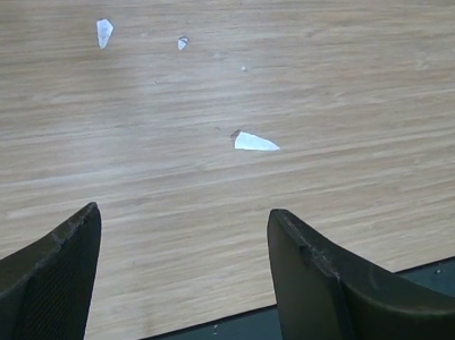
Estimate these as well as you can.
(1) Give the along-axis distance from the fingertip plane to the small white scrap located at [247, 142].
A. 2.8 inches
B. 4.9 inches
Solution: B
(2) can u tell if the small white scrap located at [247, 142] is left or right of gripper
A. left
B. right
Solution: B
